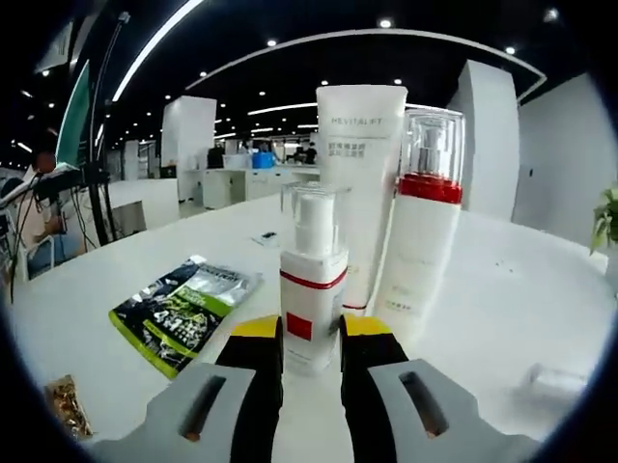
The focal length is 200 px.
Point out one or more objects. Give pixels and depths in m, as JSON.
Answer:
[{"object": "tall white tube", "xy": [361, 183], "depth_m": 0.112}, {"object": "green-and-black packet", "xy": [183, 311], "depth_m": 0.155}, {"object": "small pump bottle", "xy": [312, 289], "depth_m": 0.087}]

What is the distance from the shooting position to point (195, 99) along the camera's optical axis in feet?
11.348

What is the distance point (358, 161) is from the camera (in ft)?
0.359

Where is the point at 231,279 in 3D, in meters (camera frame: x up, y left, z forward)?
(-0.060, 0.091, 0.217)

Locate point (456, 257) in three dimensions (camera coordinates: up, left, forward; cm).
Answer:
(-5.1, -24.9, 28.2)

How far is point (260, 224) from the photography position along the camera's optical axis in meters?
0.423

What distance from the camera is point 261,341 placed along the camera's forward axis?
76mm

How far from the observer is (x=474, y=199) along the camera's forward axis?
69.56 inches

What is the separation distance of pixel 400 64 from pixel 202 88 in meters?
3.979

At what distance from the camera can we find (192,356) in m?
0.110

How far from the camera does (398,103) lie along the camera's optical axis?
99 mm

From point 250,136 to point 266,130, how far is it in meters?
0.483

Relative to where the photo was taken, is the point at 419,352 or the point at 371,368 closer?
the point at 371,368

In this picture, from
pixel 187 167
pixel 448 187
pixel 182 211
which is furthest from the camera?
pixel 187 167

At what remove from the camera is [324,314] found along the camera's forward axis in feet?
0.297

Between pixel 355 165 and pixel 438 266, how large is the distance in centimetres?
7.4

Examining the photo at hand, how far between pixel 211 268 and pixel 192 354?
0.442 feet

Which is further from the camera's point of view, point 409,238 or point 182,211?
point 182,211
